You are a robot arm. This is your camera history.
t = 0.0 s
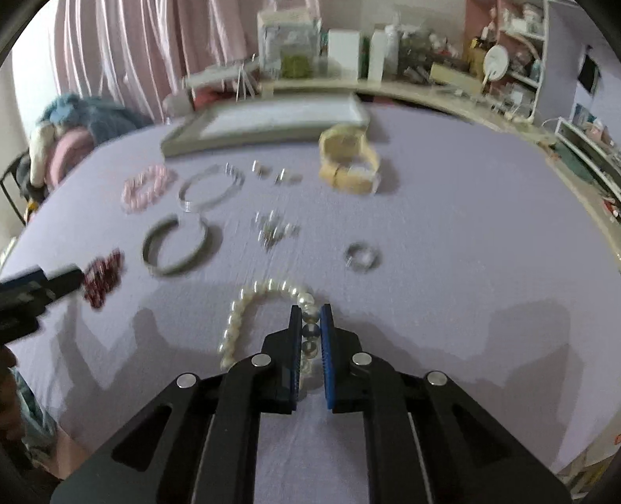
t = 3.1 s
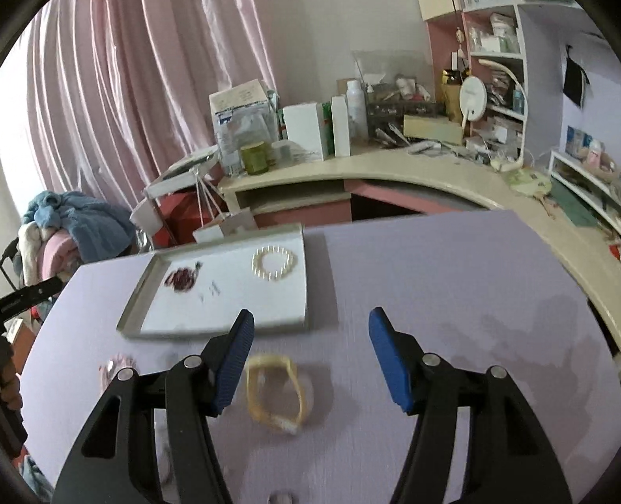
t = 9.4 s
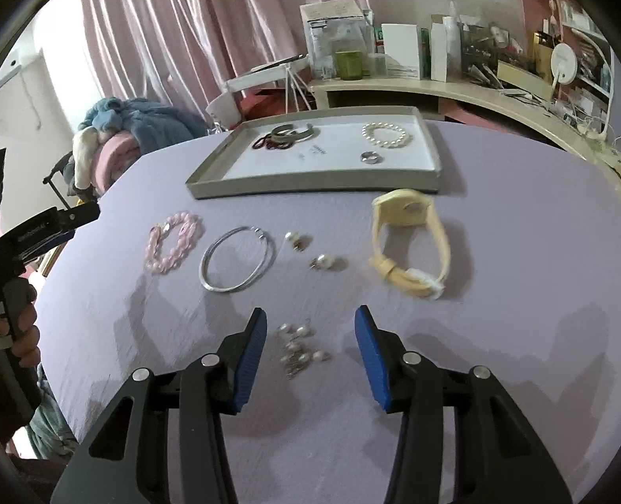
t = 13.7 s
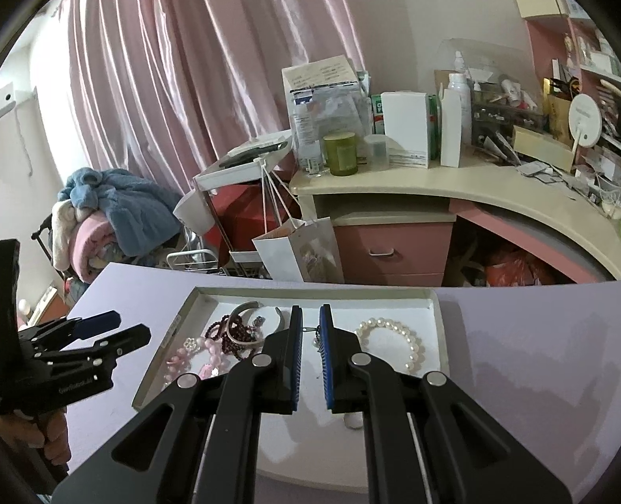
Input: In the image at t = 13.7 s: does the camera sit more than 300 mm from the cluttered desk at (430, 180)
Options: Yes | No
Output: Yes
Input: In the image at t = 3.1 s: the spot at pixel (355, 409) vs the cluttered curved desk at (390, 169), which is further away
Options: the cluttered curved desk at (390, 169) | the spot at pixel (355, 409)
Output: the cluttered curved desk at (390, 169)
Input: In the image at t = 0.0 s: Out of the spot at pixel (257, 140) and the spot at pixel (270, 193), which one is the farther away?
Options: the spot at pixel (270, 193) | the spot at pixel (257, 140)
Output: the spot at pixel (257, 140)
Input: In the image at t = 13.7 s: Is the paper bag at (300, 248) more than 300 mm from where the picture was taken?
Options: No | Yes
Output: Yes
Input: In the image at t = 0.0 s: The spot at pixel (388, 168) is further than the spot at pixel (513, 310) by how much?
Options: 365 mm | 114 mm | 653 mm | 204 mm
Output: 114 mm
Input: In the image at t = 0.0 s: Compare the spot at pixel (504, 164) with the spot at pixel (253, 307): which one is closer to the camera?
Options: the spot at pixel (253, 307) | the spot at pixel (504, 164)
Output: the spot at pixel (253, 307)
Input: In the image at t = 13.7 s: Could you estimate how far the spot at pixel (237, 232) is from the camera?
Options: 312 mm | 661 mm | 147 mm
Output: 661 mm
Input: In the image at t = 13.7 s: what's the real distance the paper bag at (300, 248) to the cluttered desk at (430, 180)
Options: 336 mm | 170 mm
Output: 336 mm
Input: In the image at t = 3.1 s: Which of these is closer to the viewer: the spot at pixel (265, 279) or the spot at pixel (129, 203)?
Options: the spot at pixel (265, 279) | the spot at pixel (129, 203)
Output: the spot at pixel (265, 279)
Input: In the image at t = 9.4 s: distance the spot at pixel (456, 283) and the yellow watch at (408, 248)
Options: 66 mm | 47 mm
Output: 47 mm
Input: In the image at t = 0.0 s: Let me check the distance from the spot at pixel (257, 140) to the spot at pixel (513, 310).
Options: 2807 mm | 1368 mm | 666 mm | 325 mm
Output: 325 mm
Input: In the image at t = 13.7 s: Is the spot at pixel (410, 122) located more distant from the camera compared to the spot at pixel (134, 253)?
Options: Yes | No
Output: No
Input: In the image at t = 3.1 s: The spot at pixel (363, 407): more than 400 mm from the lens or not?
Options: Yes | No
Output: No
